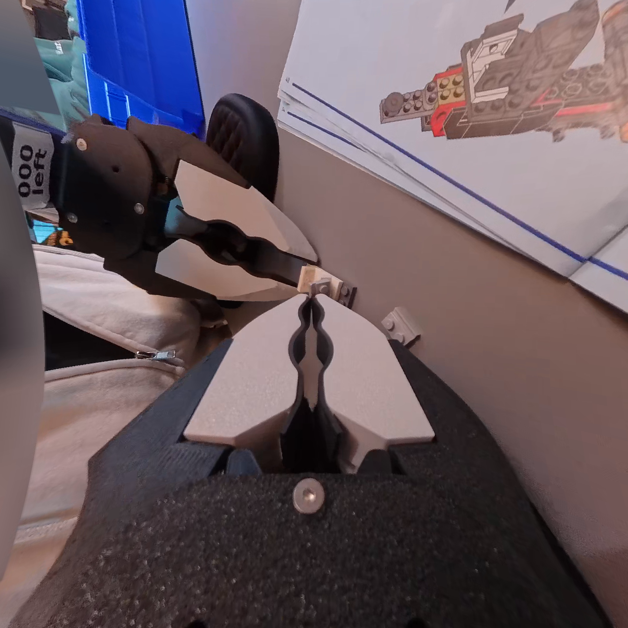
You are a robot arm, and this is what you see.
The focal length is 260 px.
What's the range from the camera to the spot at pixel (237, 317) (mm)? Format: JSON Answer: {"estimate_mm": 286}
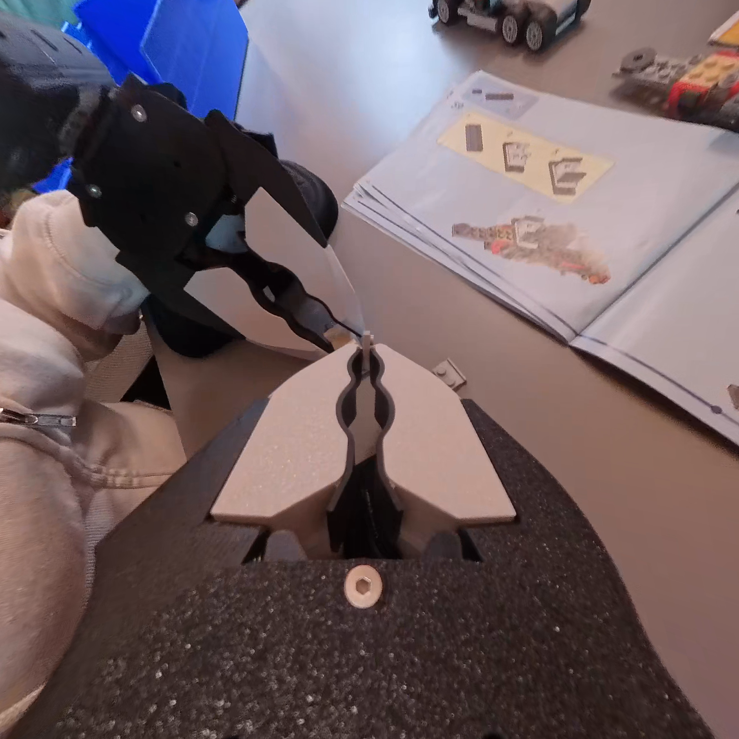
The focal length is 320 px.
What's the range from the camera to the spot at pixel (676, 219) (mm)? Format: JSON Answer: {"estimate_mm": 154}
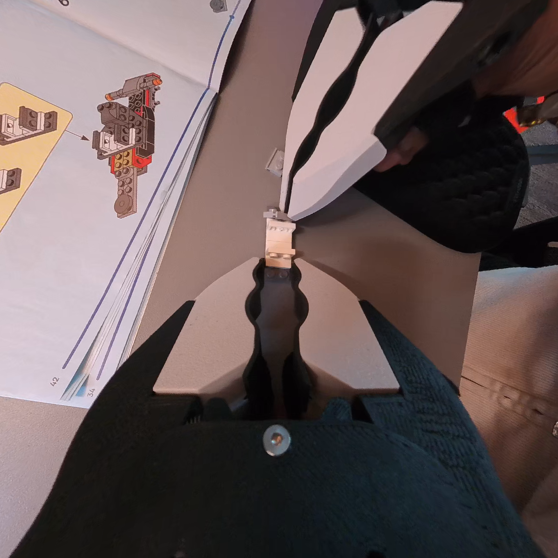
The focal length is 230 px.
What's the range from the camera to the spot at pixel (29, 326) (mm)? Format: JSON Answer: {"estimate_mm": 114}
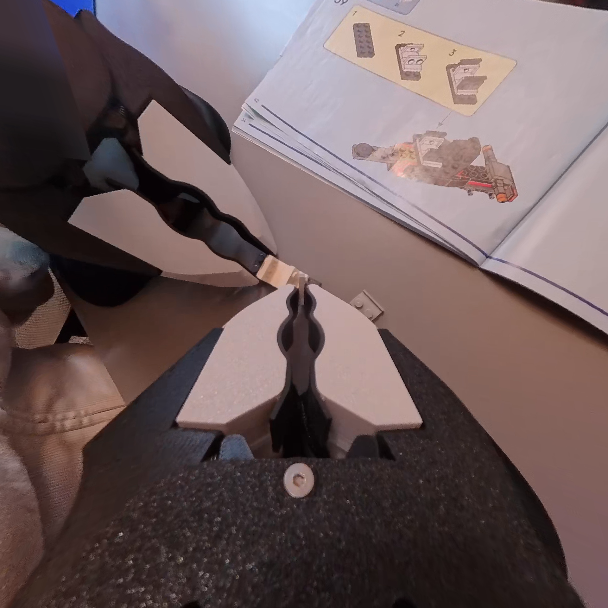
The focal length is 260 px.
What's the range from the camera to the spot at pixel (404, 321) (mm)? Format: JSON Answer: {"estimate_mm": 139}
